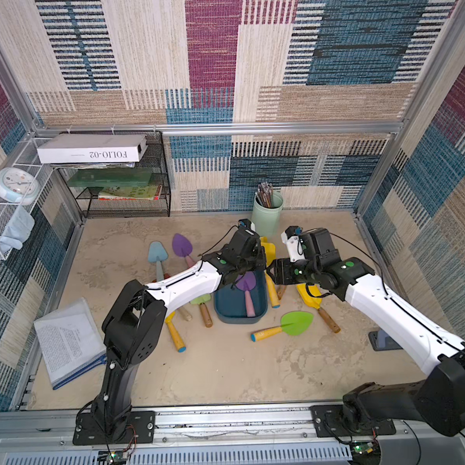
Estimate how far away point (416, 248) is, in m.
0.95
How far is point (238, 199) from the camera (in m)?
1.23
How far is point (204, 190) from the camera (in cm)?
119.0
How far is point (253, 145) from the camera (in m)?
1.04
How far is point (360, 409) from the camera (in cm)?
64.5
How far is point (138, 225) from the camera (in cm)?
119.5
